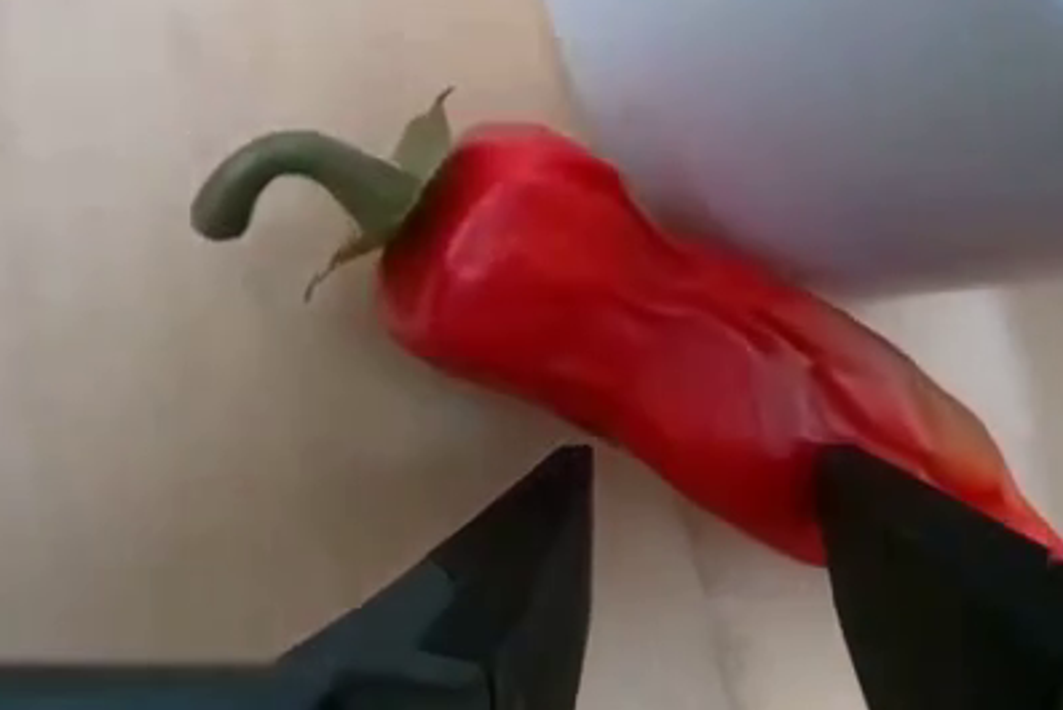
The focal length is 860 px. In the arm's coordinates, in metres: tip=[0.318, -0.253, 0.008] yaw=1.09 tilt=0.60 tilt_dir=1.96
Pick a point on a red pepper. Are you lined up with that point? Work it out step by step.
Red pepper: at (670, 338)
Where the gripper would land if lowered straight down: (701, 504)
Gap right in the picture ≈ -0.007 m
Gap up in the picture ≈ 0.020 m
Picture right, in the arm's axes = (cos(yaw), sin(yaw)) = (cos(1.09), sin(1.09)) = (0.462, 0.887)
Picture up, in the arm's axes = (-sin(yaw), cos(yaw)) = (-0.887, 0.462)
Move = gap right × picture right + gap up × picture up = -0.007 × (0.462, 0.887) + 0.020 × (-0.887, 0.462) = (-0.021, 0.003) m
New position = tip + move = (0.318, -0.253) + (-0.021, 0.003) = (0.297, -0.250) m
Distance to move = √((-0.021)² + 0.003²) = 0.021 m
Lined up (within 0.02 m)? 0.021 ≥ 0.02, so no
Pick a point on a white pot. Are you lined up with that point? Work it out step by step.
White pot: at (943, 65)
Where the gripper would land if lowered straight down: (701, 504)
Gap right in the picture ≈ 0.010 m
Gap up in the picture ≈ 0.046 m
Picture right, in the arm's axes = (cos(yaw), sin(yaw)) = (cos(1.09), sin(1.09)) = (0.462, 0.887)
Picture up, in the arm's axes = (-sin(yaw), cos(yaw)) = (-0.887, 0.462)
Move = gap right × picture right + gap up × picture up = 0.010 × (0.462, 0.887) + 0.046 × (-0.887, 0.462) = (-0.036, 0.030) m
New position = tip + move = (0.318, -0.253) + (-0.036, 0.030) = (0.282, -0.223) m
Distance to move = √((-0.036)² + 0.030²) = 0.047 m
Lined up (within 0.02 m)? 0.047 ≥ 0.02, so no
